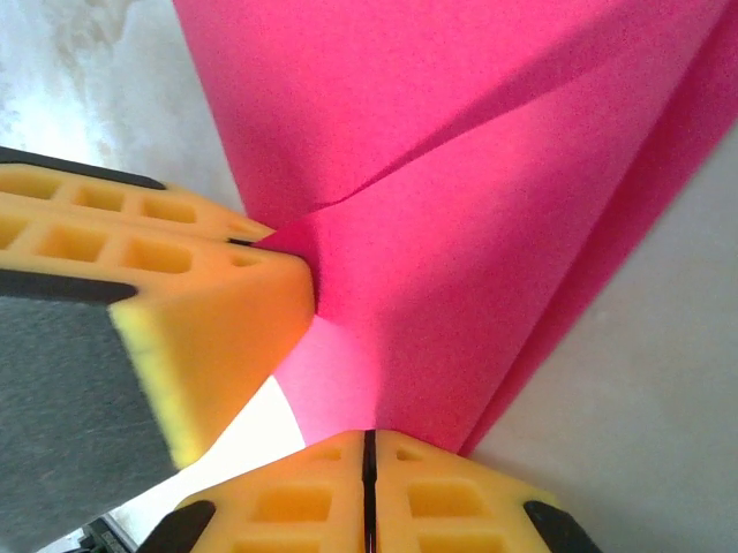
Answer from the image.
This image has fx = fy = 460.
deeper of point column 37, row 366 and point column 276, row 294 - point column 276, row 294
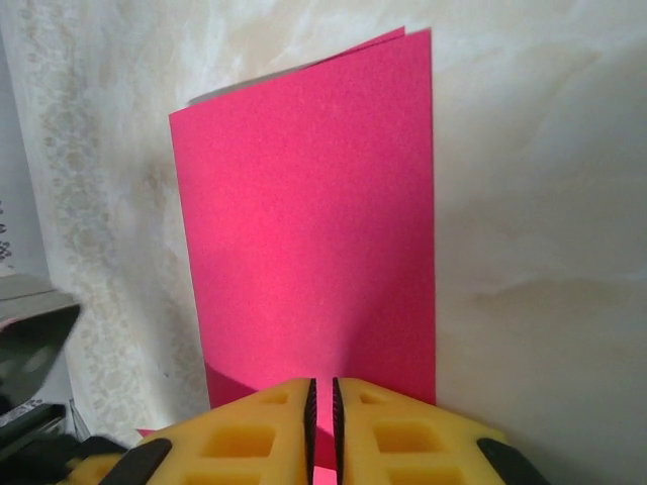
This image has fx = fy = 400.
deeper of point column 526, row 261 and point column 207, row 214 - point column 207, row 214
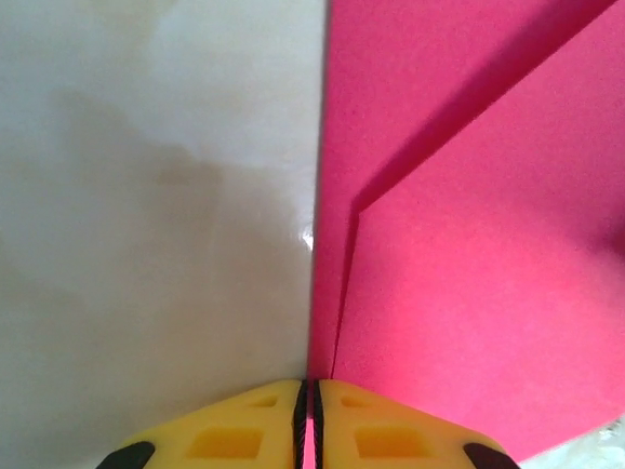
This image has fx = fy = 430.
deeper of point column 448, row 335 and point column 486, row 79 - point column 448, row 335
